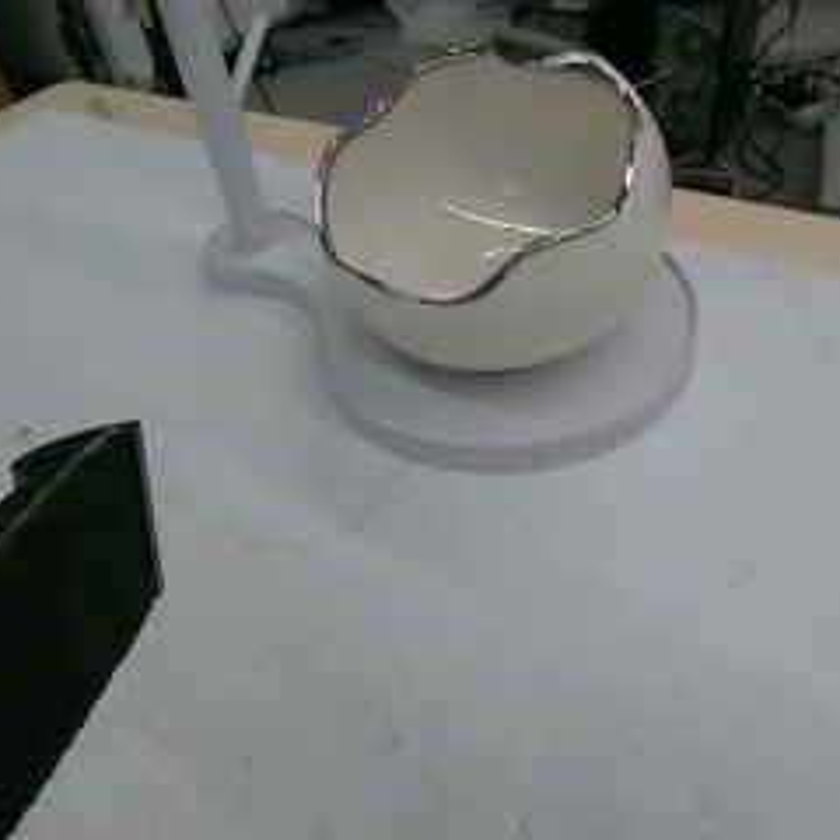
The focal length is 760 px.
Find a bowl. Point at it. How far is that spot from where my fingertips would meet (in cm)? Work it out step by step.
Where the fingertips would meet: at (493, 463), depth ≈ 11.2 cm
Bowl: at (491, 183), depth ≈ 33.4 cm
Forward = object depth - fingertip depth = 33.4 - 11.2 = 22.2 cm
Right of the fingertips ≈ 1.7 cm
Down from the fingertips ≈ -11.0 cm
Distance = sqrt(forward^2 + right^2 + down^2) = sqrt(22.2^2 + 1.7^2 + (-11.0)^2) = 24.8 cm
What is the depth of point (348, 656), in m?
0.25
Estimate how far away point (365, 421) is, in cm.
30.7
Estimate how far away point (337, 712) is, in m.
0.23
